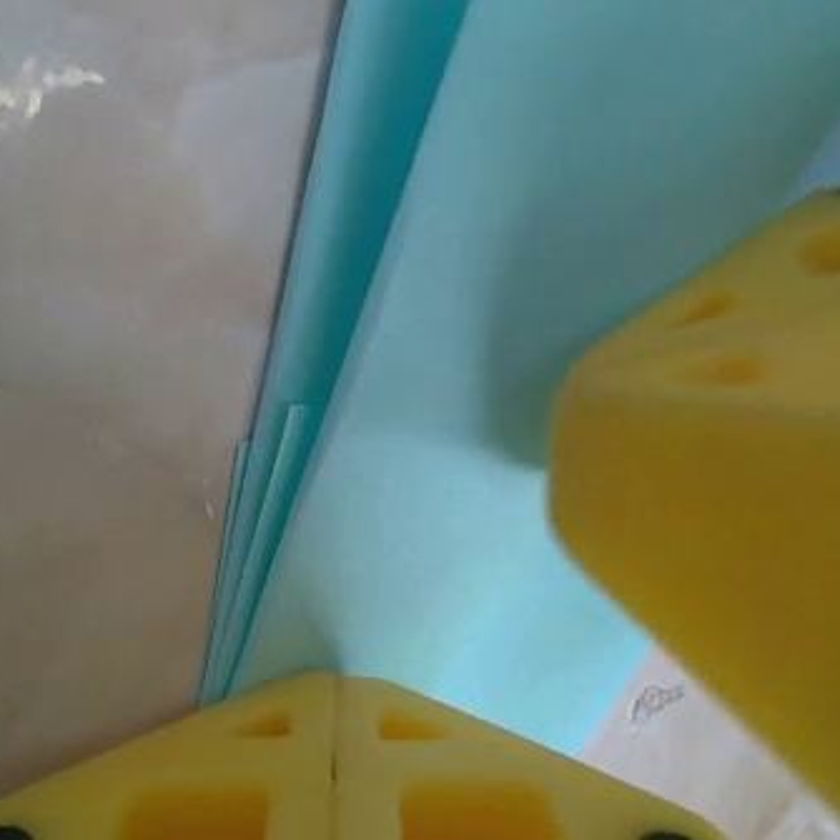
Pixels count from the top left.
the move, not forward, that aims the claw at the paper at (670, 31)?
1.3 in to the right, then 2.3 in up

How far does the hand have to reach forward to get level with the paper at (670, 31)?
1.3 in

